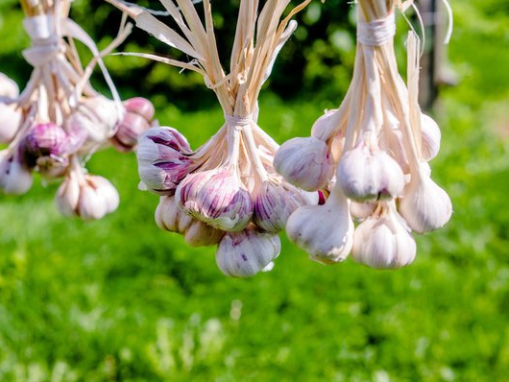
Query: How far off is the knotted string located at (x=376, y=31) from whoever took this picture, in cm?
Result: 81.6 cm
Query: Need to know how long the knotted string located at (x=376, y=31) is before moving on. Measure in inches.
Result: 1.1 in
